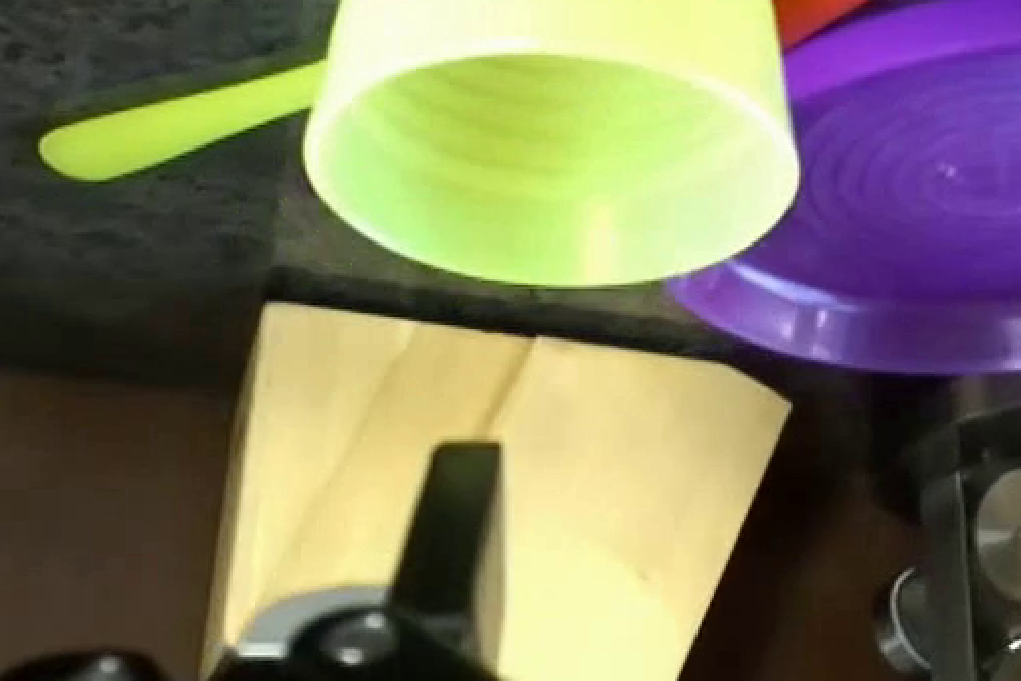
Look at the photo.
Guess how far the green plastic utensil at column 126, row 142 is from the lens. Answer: 385 millimeters
